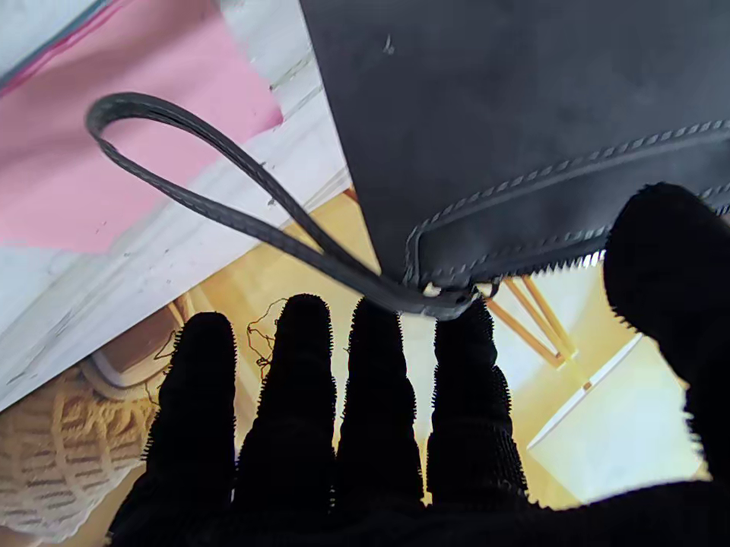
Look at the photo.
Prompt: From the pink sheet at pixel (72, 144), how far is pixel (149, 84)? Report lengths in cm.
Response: 4.6 cm

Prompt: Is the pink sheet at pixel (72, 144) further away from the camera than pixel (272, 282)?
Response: No

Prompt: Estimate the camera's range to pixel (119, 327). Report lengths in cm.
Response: The depth is 46.1 cm.

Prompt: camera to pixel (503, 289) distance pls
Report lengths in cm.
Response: About 54.5 cm.

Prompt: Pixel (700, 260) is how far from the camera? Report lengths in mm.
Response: Roughly 62 mm from the viewpoint.

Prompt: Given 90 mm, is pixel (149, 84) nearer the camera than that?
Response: No

